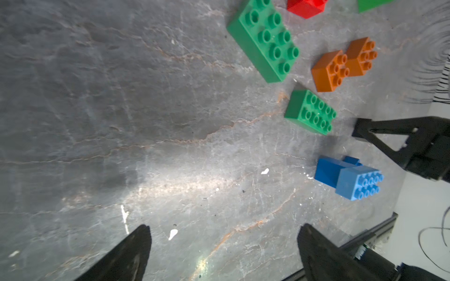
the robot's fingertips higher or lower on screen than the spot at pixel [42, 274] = higher
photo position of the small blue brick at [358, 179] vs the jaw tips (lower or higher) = higher
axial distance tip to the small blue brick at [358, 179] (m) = 0.085
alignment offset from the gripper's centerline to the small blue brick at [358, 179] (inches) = 6.3 right, 1.3 down
